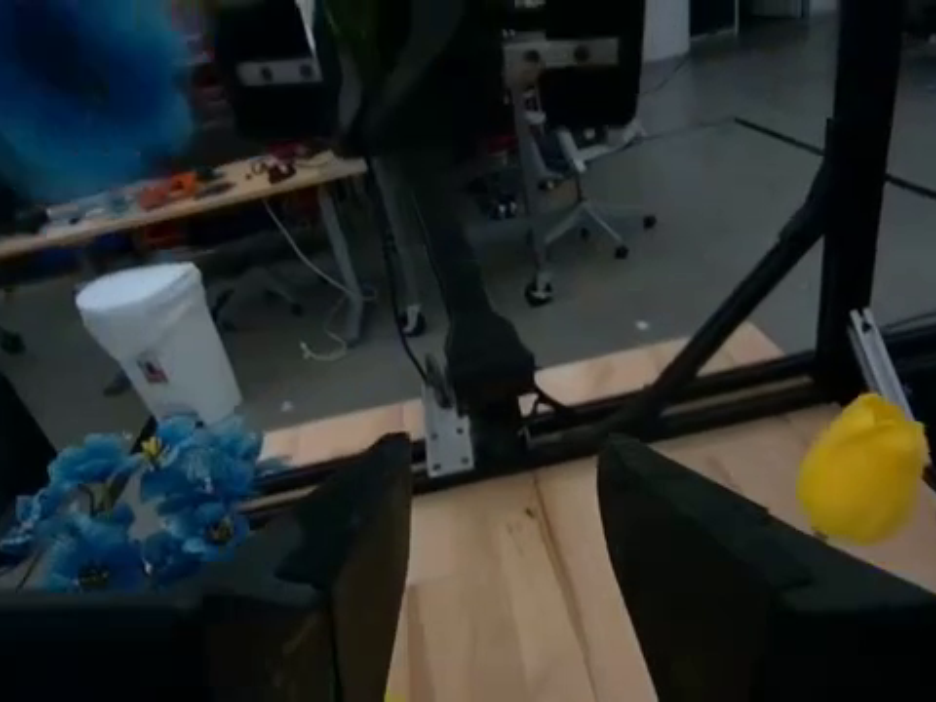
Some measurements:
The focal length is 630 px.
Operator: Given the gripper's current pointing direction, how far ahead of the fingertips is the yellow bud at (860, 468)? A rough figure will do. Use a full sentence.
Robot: Looking down the gripper's axis, the fingertips are behind the yellow bud at (860, 468) by 0.07 m.
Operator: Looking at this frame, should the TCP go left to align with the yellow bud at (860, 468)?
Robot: no
